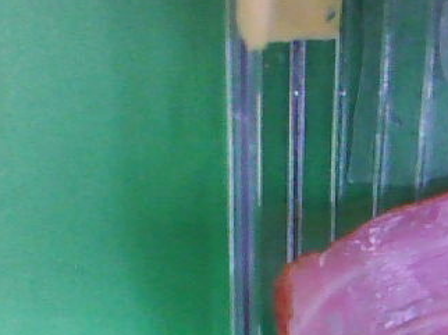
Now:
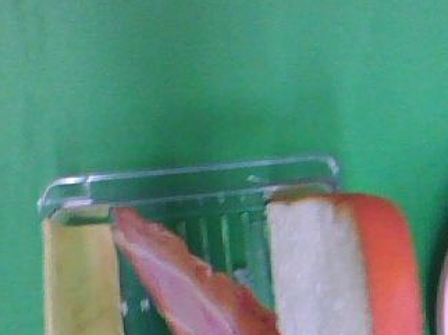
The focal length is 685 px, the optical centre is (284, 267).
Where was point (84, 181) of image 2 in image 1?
out of view
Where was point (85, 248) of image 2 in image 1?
out of view
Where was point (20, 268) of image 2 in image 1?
out of view
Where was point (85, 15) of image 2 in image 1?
out of view
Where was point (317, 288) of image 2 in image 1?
out of view
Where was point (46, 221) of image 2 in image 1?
out of view
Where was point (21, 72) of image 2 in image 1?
out of view
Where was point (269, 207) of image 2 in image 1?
out of view
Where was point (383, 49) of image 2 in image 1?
out of view
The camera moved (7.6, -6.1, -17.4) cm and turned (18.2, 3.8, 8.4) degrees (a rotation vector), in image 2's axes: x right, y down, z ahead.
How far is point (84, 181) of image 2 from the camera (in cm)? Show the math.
Match in image 1: out of view, so can't triangulate
Depth by eye ≈ 30.2 cm
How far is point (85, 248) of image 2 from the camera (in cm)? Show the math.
Match in image 1: out of view, so can't triangulate
Depth by eye ≈ 33.0 cm
